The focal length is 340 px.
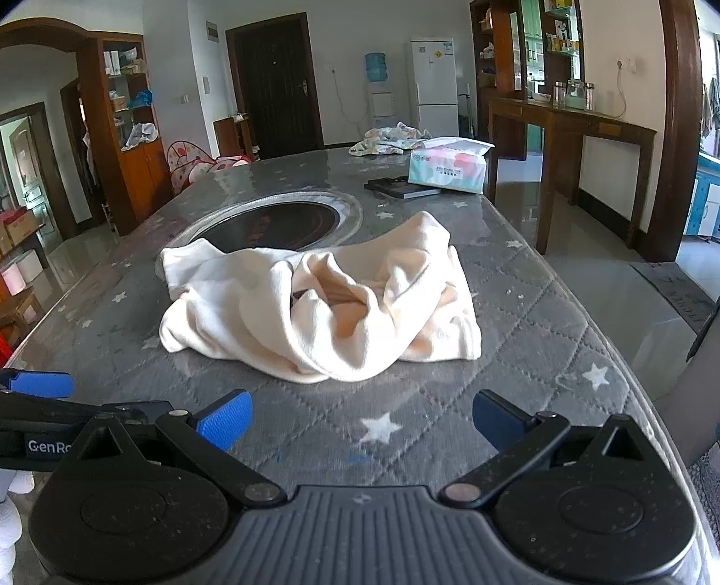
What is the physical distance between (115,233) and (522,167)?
4.46 m

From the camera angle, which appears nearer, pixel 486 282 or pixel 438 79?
pixel 486 282

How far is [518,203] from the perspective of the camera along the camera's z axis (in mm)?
2307

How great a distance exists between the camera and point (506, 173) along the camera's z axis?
2.99 metres

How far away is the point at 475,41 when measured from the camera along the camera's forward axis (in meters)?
3.28

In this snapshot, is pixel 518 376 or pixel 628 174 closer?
pixel 518 376

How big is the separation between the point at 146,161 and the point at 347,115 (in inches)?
97.07

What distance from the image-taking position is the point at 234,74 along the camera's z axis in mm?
3535

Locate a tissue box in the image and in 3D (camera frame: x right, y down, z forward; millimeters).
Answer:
[447,168], at (135, -193, 494)

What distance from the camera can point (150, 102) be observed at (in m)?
2.81

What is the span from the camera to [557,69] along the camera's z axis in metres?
2.10

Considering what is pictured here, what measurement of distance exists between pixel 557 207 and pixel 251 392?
2.61m

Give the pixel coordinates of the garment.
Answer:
[315,304]

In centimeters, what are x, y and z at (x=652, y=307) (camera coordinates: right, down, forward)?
(141.7, 4.8, 120.0)

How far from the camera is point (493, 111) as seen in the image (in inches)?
72.43

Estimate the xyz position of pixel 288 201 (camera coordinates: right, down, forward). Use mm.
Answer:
(-127, -163, 585)

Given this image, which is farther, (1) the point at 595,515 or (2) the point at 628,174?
(2) the point at 628,174

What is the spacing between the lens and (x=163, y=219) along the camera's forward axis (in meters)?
0.63

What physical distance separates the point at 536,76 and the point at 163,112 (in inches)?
165.12

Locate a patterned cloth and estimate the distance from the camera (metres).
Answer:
(389, 139), 0.868 metres
